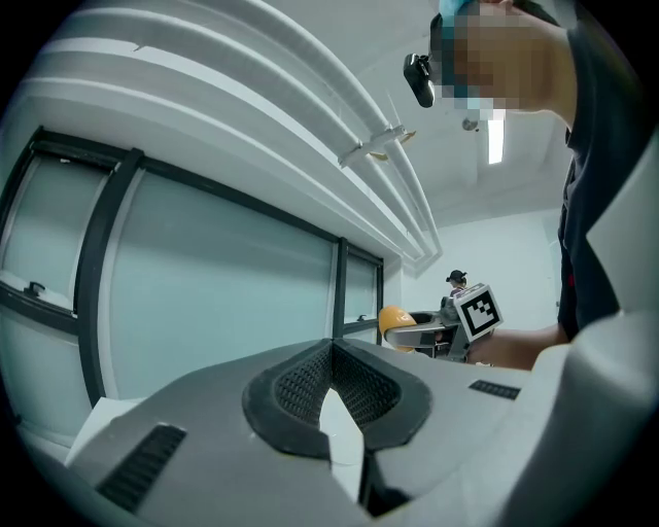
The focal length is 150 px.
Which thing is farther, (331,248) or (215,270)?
(331,248)

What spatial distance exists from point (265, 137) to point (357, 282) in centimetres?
168.9

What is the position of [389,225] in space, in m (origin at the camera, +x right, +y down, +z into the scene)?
(0.693, -0.440, 1.751)

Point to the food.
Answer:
(396, 321)

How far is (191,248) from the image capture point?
2.317 feet

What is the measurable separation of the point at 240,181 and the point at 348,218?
0.84 metres

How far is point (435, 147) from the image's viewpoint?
185.0 centimetres

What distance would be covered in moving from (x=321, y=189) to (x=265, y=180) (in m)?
0.41

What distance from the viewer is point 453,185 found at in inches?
100.05

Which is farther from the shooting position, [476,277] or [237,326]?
[476,277]

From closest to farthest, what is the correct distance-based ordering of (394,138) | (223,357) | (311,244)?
(394,138) → (223,357) → (311,244)

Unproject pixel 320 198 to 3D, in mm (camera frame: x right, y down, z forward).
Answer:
(-73, -451, 1029)

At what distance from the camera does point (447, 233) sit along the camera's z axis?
8.706 ft

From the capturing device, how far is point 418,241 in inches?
84.06

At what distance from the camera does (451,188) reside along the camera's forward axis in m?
2.64

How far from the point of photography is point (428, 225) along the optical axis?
1649 mm

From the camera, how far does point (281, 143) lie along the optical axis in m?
0.77

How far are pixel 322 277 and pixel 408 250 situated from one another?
179.5 centimetres
